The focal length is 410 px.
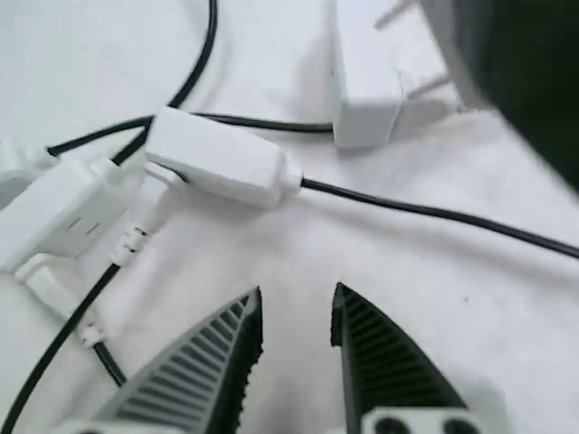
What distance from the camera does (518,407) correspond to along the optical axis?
0.422ft

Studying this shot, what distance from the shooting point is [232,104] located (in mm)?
146

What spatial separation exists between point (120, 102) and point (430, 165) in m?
0.112

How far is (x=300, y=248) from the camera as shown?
138mm

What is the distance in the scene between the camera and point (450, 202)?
5.28 inches

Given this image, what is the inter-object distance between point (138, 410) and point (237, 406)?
0.076 feet

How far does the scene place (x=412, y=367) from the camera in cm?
9.5

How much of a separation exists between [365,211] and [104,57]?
0.364ft

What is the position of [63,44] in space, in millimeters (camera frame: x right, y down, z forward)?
(-82, -63, 157)

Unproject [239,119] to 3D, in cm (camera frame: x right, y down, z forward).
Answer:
(-1.4, -3.2, 14.3)

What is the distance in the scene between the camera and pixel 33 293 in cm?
15.2

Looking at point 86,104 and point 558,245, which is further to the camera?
point 86,104

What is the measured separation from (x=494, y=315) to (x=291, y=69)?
0.105 metres

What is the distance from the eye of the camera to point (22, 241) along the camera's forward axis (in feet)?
0.446

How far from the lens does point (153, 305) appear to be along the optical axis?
0.143 metres

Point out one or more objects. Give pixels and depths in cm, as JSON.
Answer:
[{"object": "white outlet socket", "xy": [53, 212], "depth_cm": 14.1}, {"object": "white plug", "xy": [223, 164], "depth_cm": 13.0}]
